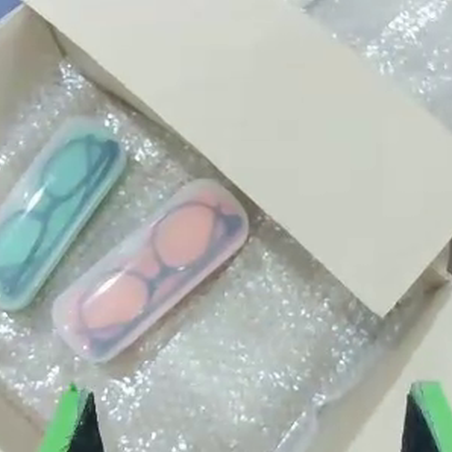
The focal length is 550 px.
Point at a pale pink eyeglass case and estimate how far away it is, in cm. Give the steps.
Location: (150, 269)
Edge pixels: (68, 344), (235, 197)
Size in the image = √((235 - 68)² + (344 - 197)²) = 222 px
True size ≈ 17.3 cm
Distance from the camera = focal length × true size / size in the image = 550 × 17.3 / 222 = 42.9 cm
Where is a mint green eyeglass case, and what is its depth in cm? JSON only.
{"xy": [44, 216], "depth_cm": 41.5}
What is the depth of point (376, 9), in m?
0.47
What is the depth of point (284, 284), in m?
0.42
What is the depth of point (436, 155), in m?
0.34
